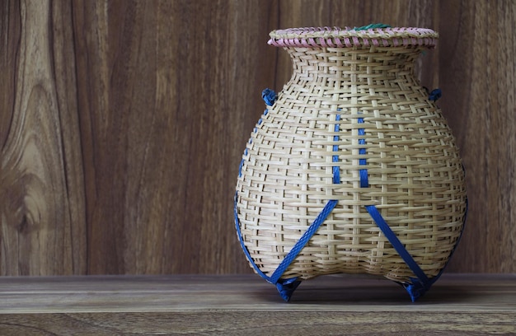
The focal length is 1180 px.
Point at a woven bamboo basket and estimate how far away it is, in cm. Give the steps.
Pixel: (351, 164)
Endpoints: (344, 273), (361, 28)
Size in pixels = √((361 - 344)² + (273 - 28)²) = 246 px
True size ≈ 18.0 cm
Distance from the camera = focal length · true size / size in pixels = 1180 · 18.0 / 246 = 86.3 cm
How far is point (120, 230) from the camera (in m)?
1.027
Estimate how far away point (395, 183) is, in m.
0.851
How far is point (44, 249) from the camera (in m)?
1.025
